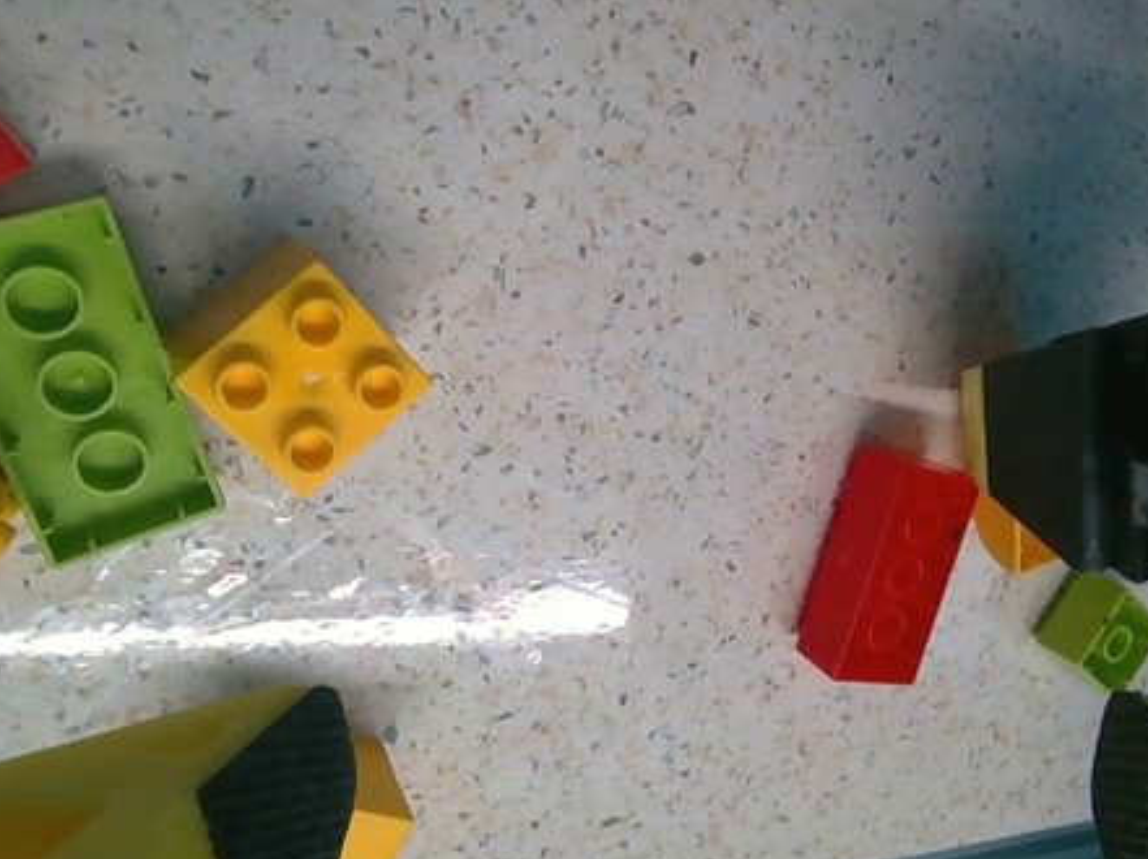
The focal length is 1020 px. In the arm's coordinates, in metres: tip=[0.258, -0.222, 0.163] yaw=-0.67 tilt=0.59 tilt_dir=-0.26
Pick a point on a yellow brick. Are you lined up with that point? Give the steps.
Yellow brick: at (282, 357)
Spot straight below the gripper: (403, 427)
Offset right in the picture ≈ -0.020 m
Offset up in the picture ≈ 0.015 m
Picture right, in the arm's axes = (cos(yaw), sin(yaw)) = (cos(-0.67), sin(-0.67)) = (0.784, -0.621)
Picture up, in the arm's axes = (-sin(yaw), cos(yaw)) = (0.621, 0.784)
Move = offset right × picture right + offset up × picture up = -0.020 × (0.784, -0.621) + 0.015 × (0.621, 0.784) = (-0.006, 0.024) m
Target = tip + move = (0.258, -0.222) + (-0.006, 0.024) = (0.252, -0.198) m
Distance to move = √((-0.006)² + 0.024²) = 0.025 m
Lined up (within 0.02 m)? 0.025 ≥ 0.02, so no
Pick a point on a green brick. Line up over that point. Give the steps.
Green brick: at (35, 295)
Spot straight below the gripper: (403, 427)
Offset right in the picture ≈ -0.055 m
Offset up in the picture ≈ 0.025 m
Picture right, in the arm's axes = (cos(yaw), sin(yaw)) = (cos(-0.67), sin(-0.67)) = (0.784, -0.621)
Picture up, in the arm's axes = (-sin(yaw), cos(yaw)) = (0.621, 0.784)
Move = offset right × picture right + offset up × picture up = -0.055 × (0.784, -0.621) + 0.025 × (0.621, 0.784) = (-0.028, 0.054) m
Target = tip + move = (0.258, -0.222) + (-0.028, 0.054) = (0.230, -0.168) m
Distance to move = √((-0.028)² + 0.054²) = 0.061 m
Lined up already (within 0.02 m)? 0.061 ≥ 0.02, so no
